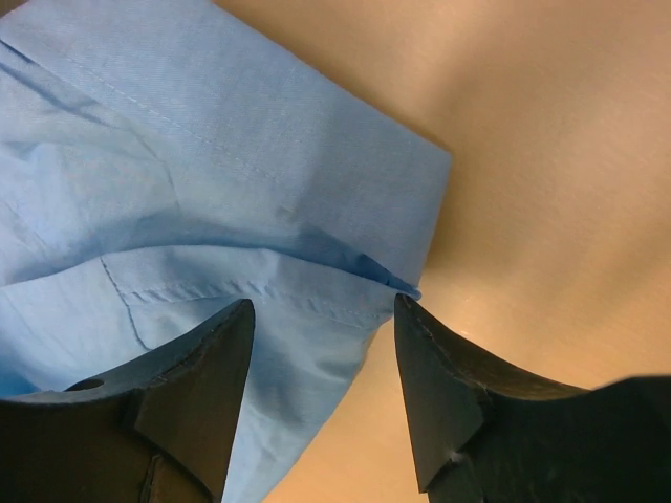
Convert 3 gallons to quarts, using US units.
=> 3 US gallons is 12 quarts.
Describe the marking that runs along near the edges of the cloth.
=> A line of stitching
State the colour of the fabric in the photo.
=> The fabric is light blue.
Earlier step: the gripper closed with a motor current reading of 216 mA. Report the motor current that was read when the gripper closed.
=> 216 mA
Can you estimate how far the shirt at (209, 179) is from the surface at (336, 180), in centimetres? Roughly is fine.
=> ~5 centimetres
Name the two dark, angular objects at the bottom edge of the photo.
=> The gripper's fingers
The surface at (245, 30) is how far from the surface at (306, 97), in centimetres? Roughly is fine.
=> ~3 centimetres
